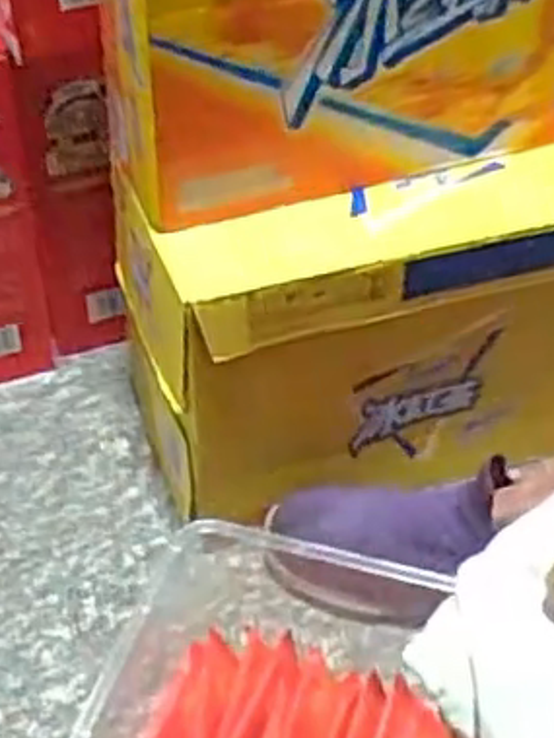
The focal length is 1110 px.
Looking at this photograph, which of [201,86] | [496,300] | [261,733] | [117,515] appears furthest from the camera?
[117,515]

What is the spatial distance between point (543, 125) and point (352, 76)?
16.0 cm

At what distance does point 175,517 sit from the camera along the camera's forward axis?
83.2 centimetres

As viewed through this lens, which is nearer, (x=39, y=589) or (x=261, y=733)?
(x=261, y=733)

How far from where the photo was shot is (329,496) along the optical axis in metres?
0.788

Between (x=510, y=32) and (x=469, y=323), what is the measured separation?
0.611 feet

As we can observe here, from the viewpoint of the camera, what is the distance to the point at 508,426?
0.839 metres

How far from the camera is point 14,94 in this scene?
828 mm

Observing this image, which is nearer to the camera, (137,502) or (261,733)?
(261,733)

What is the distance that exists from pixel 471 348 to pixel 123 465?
29.0 centimetres

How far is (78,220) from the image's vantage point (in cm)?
92.0

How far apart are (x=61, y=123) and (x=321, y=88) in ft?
0.818

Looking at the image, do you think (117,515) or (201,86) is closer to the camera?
(201,86)

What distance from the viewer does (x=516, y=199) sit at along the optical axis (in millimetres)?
773

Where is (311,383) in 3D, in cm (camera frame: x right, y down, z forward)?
(2.3, 1.0, 75.1)

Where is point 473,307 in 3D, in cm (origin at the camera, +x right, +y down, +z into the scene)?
(12.9, -4.0, 75.0)

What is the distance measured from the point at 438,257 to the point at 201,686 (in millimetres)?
304

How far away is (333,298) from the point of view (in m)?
0.703

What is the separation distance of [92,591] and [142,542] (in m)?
0.055

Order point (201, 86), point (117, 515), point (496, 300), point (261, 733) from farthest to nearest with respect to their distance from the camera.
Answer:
point (117, 515) > point (496, 300) > point (201, 86) > point (261, 733)

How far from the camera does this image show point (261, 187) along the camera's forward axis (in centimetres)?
72.6

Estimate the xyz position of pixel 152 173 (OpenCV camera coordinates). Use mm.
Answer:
(-79, -123, 701)

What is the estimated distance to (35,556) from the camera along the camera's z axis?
2.677 feet
